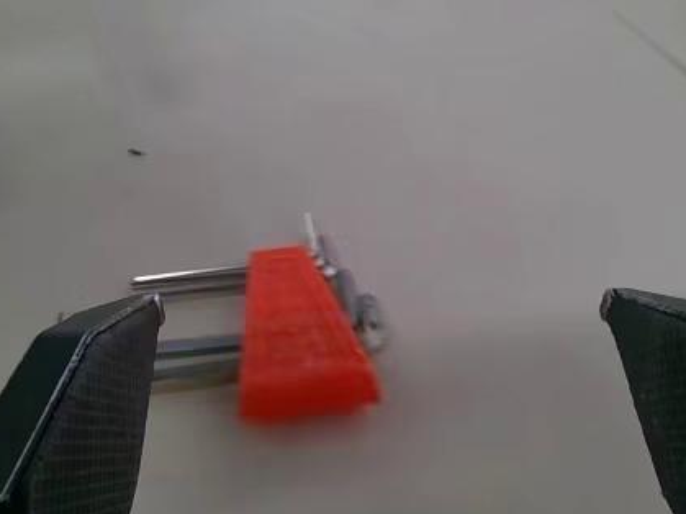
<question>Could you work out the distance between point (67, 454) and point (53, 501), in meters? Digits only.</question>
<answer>0.005</answer>
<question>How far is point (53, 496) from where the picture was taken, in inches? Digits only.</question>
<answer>2.4</answer>
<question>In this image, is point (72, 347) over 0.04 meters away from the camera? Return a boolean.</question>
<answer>true</answer>
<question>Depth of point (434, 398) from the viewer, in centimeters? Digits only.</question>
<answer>13.6</answer>
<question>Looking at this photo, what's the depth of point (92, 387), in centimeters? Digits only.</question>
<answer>7.0</answer>
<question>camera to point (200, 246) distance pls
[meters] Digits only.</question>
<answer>0.162</answer>
